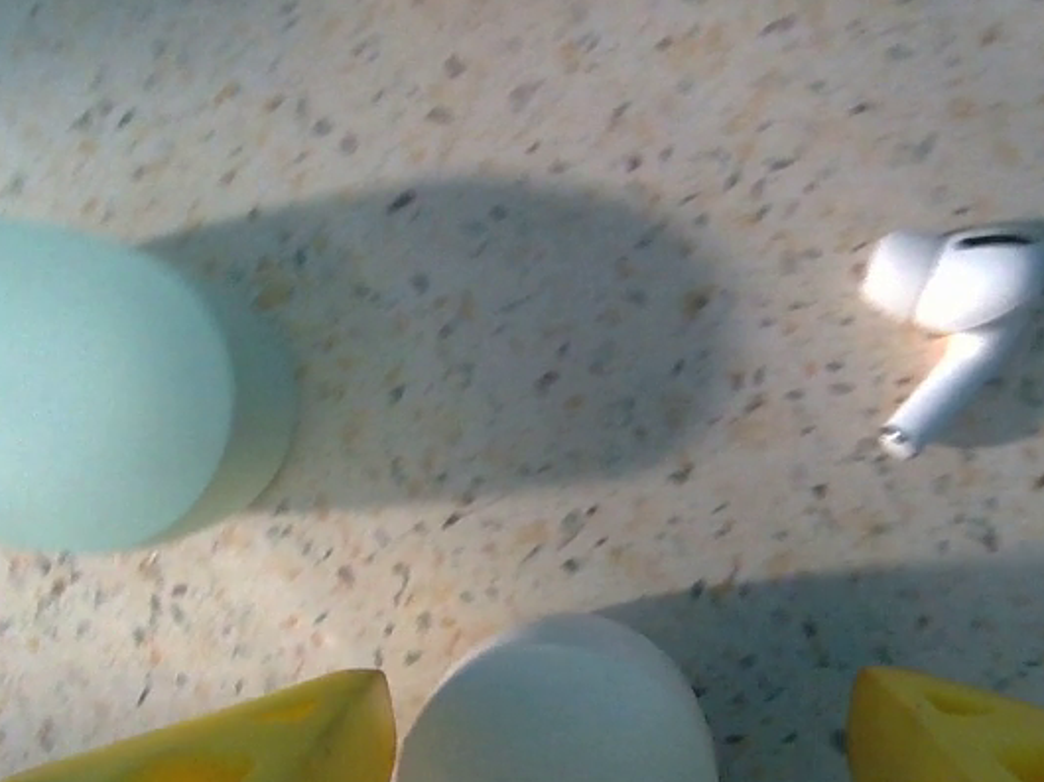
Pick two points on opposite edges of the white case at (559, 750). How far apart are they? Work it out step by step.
Actual size ≈ 3.8 cm
Endpoints: (402, 750), (714, 750)
Apparent size = 714 - 402 = 312 px
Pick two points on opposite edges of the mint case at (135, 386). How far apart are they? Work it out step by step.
Actual size ≈ 3.7 cm
Endpoints: (135, 249), (135, 546)
Apparent size = 546 - 249 = 297 px
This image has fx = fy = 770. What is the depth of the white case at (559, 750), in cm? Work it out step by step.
Distance from the camera = focal length · actual size / apparent size = 770 · 3.8 / 312 = 9.4 cm
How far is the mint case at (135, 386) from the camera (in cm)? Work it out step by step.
Distance from the camera = focal length · actual size / apparent size = 770 · 3.7 / 297 = 9.6 cm
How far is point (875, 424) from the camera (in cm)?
11.3
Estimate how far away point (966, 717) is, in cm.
7.5
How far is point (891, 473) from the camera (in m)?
0.113
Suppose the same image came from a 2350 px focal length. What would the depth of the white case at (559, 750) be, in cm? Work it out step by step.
Distance from the camera = focal length · actual size / apparent size = 2350 · 3.8 / 312 = 28.6 cm
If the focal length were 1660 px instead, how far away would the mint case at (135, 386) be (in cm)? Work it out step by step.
Distance from the camera = focal length · actual size / apparent size = 1660 · 3.7 / 297 = 20.7 cm
